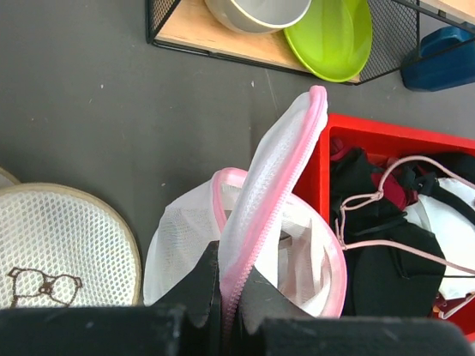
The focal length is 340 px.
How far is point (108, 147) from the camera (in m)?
0.310
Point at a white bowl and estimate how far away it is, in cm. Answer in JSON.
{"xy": [243, 16], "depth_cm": 29.4}
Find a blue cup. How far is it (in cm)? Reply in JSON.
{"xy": [469, 63], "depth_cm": 43.3}
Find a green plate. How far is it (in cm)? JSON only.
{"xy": [332, 39], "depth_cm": 42.2}
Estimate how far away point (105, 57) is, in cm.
30.8
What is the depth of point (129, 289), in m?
0.303
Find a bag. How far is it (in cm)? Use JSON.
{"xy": [267, 229], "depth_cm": 9.9}
